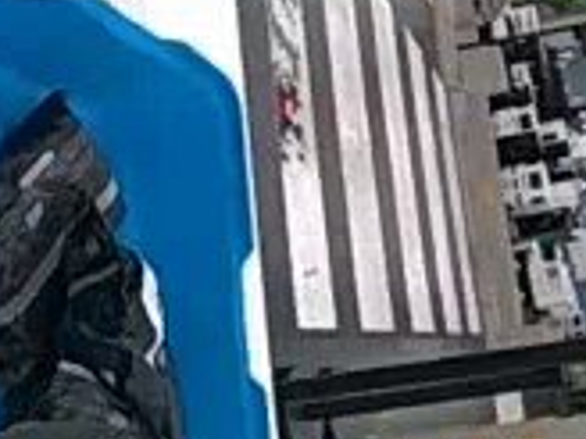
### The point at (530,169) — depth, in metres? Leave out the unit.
7.59

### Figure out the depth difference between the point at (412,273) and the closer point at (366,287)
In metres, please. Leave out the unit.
0.88

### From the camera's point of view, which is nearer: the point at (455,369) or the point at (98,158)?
point at (98,158)

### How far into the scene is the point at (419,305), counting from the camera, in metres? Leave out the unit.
4.54

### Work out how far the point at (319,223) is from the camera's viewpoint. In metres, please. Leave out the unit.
3.15

